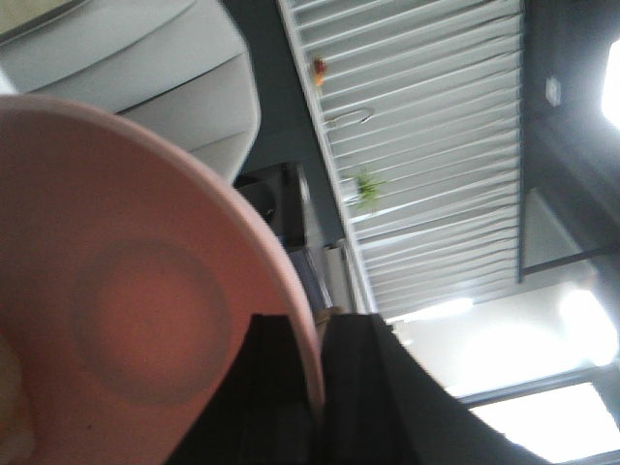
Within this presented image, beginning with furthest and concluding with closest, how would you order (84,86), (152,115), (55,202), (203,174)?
(152,115) > (84,86) > (55,202) > (203,174)

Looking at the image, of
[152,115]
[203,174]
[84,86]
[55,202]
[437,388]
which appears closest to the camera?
[437,388]

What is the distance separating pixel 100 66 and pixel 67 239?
0.846m

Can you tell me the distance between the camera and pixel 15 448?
0.154 metres

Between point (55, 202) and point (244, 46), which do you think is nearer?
point (55, 202)

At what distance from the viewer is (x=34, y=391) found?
6.46 inches

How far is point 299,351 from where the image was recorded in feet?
0.317

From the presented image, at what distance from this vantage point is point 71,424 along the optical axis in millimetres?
163

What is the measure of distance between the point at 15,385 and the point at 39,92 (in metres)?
0.873

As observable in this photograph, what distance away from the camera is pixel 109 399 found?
0.542 feet

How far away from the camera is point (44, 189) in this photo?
0.458ft

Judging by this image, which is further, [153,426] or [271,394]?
[153,426]

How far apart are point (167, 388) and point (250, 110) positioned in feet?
3.119

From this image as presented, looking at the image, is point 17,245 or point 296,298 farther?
point 17,245

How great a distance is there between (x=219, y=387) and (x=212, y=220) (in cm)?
5.5

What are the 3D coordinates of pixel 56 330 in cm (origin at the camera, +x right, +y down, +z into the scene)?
(-8.6, 3.8, 16.6)

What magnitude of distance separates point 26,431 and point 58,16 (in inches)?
30.16

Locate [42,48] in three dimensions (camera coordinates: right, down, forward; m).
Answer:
(-0.431, -0.280, 0.783)

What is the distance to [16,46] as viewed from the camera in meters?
0.761

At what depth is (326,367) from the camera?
0.095 metres

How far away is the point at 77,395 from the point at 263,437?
0.118 meters

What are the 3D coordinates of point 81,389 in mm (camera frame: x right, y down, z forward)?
(-78, 58, 167)

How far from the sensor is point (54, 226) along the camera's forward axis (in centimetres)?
15.1
